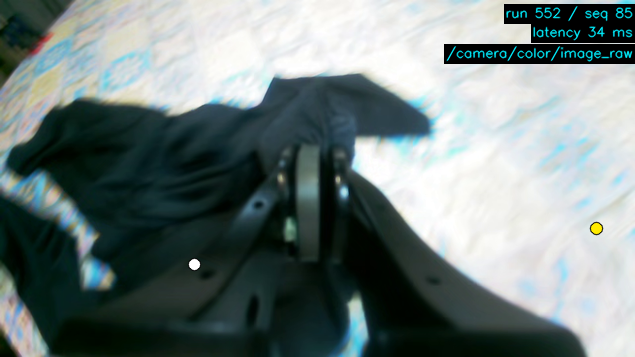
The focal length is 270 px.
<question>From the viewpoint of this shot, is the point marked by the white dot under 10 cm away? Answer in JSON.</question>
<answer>{"result": true}</answer>
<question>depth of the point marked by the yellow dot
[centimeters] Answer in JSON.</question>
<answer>{"result_cm": 21.0}</answer>
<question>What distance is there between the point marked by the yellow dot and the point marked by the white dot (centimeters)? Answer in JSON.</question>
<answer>{"result_cm": 28.8}</answer>
